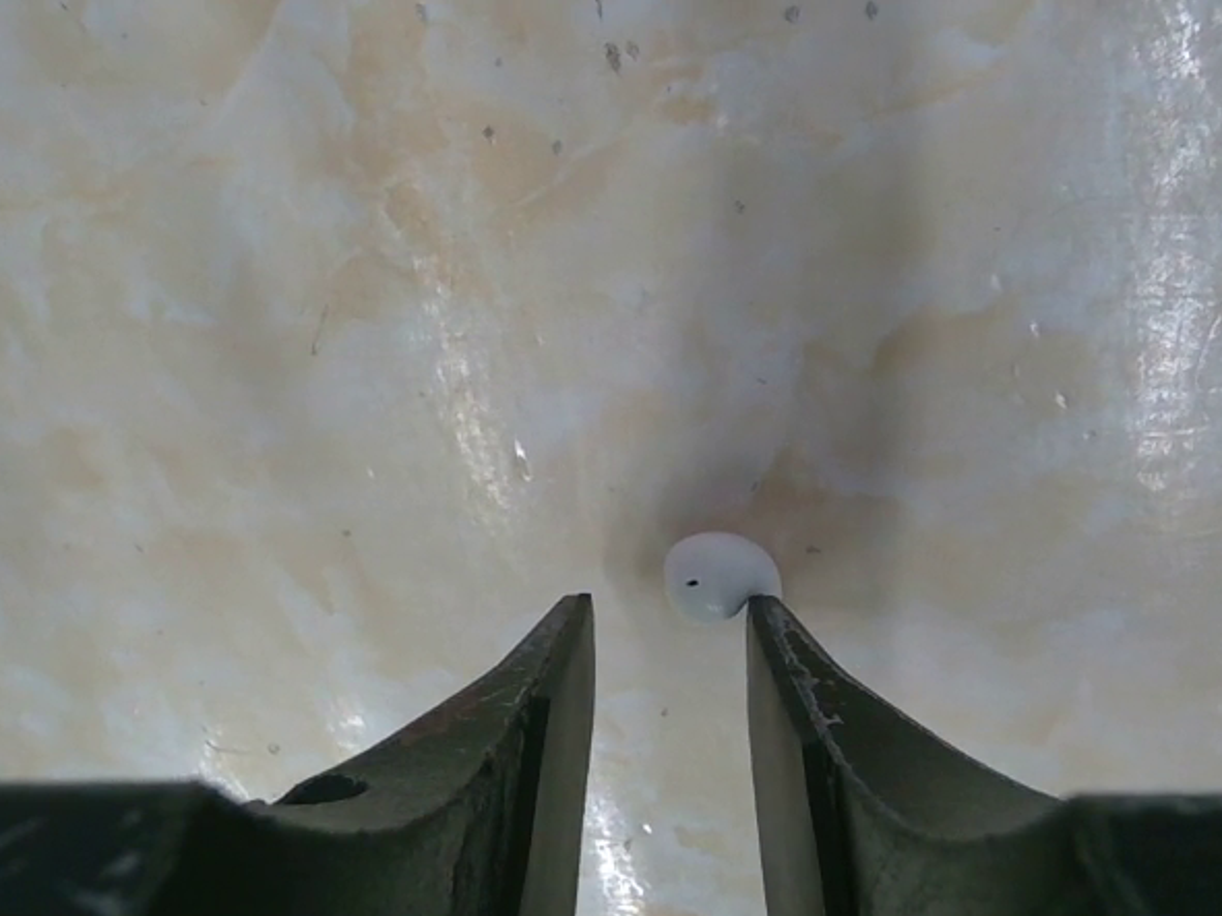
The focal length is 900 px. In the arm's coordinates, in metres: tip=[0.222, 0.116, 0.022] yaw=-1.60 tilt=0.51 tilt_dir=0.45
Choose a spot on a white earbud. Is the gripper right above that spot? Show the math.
White earbud: pixel (722, 571)
Where the gripper would land: (685, 585)
Offset right in the image ≈ 0.006 m
Offset up in the image ≈ 0.004 m
Image right, in the arm's axes = (cos(yaw), sin(yaw)) = (cos(-1.60), sin(-1.60)) = (-0.029, -1.000)
Image up, in the arm's axes = (-sin(yaw), cos(yaw)) = (1.000, -0.029)
Move = offset right × image right + offset up × image up = 0.006 × (-0.029, -1.000) + 0.004 × (1.000, -0.029) = (0.004, -0.006) m
Goal = tip + move = (0.222, 0.116) + (0.004, -0.006) = (0.226, 0.110) m
Length of the move = √(0.004² + (-0.006)²) = 0.007 m
Lined up (within 0.02 m)? 0.007 < 0.02, so yes
